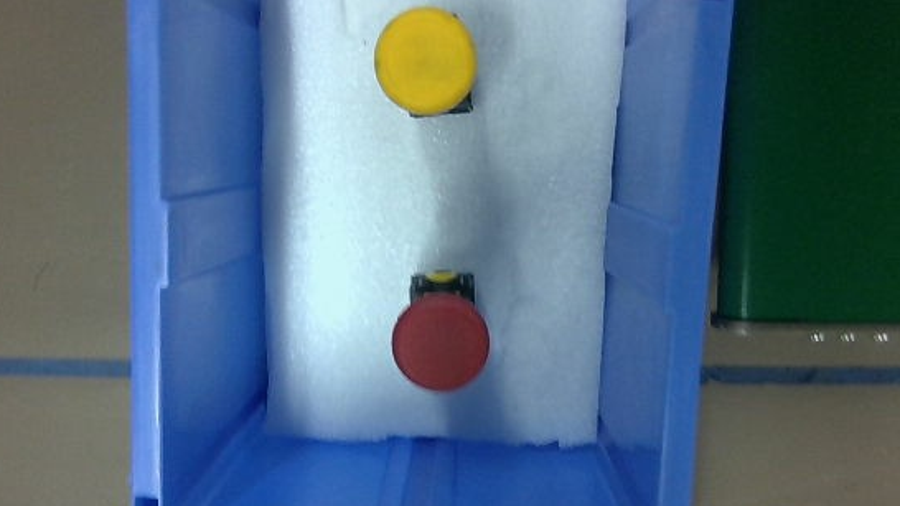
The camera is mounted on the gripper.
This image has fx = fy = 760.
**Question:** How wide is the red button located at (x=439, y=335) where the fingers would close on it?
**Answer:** That'd be about 0.037m.

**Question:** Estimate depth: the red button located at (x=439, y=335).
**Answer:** I'd estimate 0.296m.

